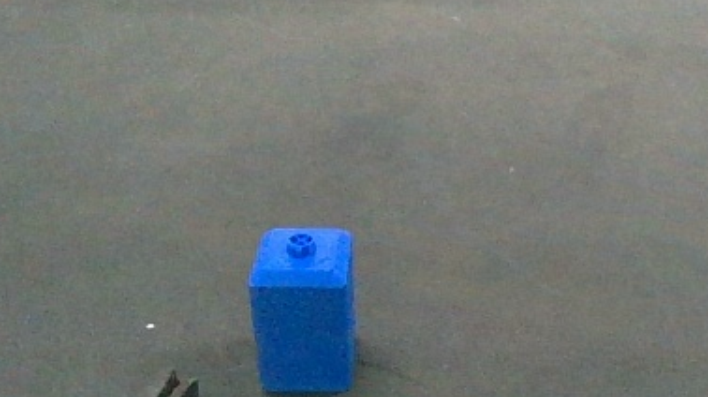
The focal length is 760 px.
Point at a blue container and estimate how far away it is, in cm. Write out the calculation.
Location: (300, 276)
Edge pixels: (302, 229), (302, 392)
Size in the image = 392 - 229 = 163 px
Physical size ~ 8.3 cm
Distance from the camera = focal length * physical size / size in the image = 760 * 8.3 / 163 = 38.7 cm
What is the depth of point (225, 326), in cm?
42.8
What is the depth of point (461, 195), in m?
0.570
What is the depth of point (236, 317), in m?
0.435
